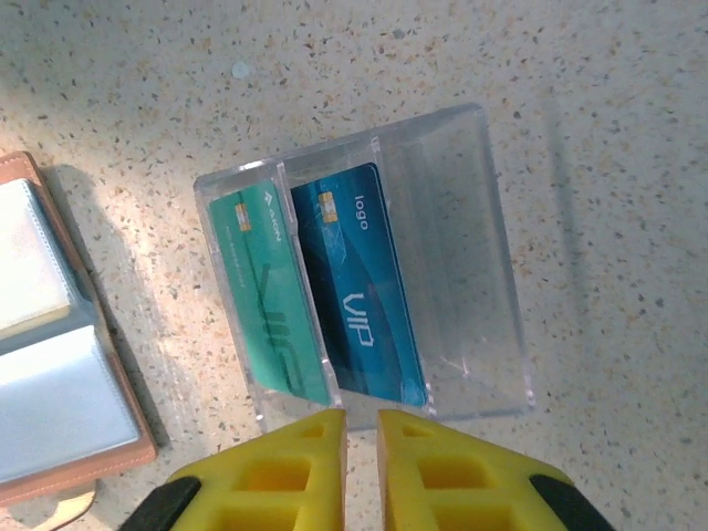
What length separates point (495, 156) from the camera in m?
0.193

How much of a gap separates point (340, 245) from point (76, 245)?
0.446ft

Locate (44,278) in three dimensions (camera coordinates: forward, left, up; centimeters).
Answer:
(19.6, 14.2, -0.4)

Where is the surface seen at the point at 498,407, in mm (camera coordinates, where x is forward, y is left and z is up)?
(209, -69, -67)

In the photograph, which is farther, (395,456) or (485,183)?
(485,183)

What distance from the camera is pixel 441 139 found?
192 mm

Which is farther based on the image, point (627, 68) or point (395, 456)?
point (627, 68)

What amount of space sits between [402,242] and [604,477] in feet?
0.512

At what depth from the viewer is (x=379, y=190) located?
0.141 m

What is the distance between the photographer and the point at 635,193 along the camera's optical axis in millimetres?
194

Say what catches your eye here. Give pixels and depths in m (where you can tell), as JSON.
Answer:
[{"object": "blue card", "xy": [356, 282], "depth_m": 0.159}, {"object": "green card", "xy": [269, 294], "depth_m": 0.173}, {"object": "clear tray", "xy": [465, 254]}]

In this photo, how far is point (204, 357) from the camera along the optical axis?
0.695 ft

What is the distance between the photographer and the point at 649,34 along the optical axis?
0.184 metres

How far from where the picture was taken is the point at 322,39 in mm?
188

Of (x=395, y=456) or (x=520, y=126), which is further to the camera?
(x=520, y=126)

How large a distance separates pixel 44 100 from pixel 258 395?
16.9cm

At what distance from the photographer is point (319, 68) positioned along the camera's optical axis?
0.190 metres

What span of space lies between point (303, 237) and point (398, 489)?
124 mm
